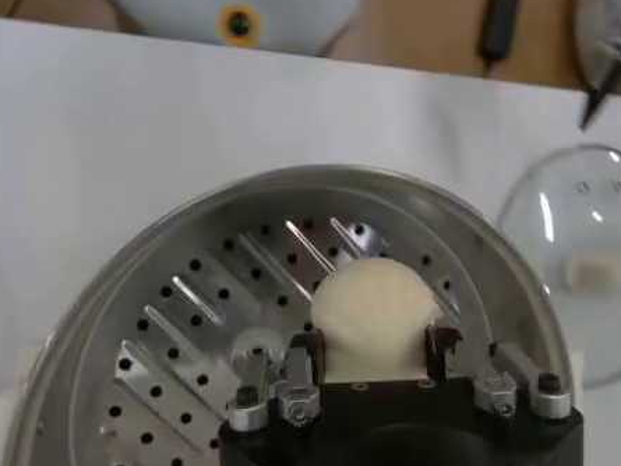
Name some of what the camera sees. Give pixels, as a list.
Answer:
- baozi (376, 311)

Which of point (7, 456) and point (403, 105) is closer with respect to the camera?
point (7, 456)

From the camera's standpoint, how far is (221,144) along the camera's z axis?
43.2 cm

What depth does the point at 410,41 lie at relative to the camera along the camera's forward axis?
1.233 metres

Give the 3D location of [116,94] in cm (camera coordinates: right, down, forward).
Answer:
(-16.5, -11.9, 41.0)

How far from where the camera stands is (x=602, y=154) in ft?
1.676

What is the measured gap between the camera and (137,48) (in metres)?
0.412

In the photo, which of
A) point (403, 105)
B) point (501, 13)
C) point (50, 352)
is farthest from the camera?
point (501, 13)

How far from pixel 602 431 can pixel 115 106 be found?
0.646 meters

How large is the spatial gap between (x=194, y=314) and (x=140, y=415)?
0.067 m

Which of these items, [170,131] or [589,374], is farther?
[589,374]

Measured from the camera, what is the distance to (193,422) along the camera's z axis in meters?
0.288

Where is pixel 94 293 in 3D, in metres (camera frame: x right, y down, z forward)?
(-0.098, 0.028, 0.219)

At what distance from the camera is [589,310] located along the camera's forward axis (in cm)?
51.0

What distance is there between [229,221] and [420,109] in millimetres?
278

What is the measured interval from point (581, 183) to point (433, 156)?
0.189 meters

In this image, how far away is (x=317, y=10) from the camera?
0.965 m

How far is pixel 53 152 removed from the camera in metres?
0.402
